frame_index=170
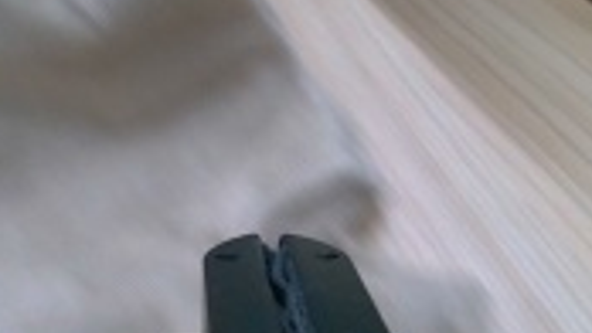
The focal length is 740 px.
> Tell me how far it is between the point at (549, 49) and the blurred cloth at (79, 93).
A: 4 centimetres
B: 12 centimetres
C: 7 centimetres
B: 12 centimetres
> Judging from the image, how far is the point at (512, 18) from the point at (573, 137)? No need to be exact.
4 centimetres
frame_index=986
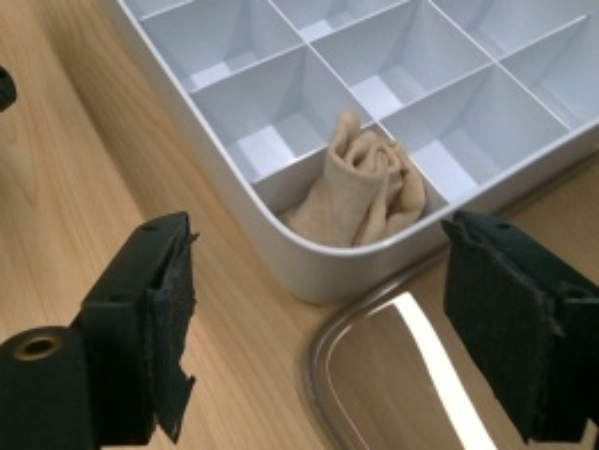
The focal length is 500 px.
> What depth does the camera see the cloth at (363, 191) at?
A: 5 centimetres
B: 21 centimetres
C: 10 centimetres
B: 21 centimetres
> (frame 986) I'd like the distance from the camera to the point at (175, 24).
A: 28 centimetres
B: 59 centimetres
A: 28 centimetres
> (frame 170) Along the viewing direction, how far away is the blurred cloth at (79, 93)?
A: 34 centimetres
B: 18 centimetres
B: 18 centimetres
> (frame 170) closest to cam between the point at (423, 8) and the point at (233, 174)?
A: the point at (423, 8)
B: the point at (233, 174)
B: the point at (233, 174)
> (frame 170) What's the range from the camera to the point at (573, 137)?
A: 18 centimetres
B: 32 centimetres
A: 18 centimetres
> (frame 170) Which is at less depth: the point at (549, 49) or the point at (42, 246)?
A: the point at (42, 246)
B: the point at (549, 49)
A: the point at (42, 246)
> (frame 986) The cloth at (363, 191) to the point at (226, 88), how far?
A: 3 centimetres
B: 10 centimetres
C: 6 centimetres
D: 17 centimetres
B: 10 centimetres
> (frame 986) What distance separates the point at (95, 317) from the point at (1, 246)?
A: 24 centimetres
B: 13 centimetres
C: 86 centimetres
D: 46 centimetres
A: 24 centimetres
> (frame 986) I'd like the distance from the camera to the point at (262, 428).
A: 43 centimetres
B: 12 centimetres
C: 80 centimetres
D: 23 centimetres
D: 23 centimetres
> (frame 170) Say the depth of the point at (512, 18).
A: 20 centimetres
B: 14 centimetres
A: 20 centimetres
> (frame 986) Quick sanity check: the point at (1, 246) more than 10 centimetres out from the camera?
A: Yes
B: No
A: Yes
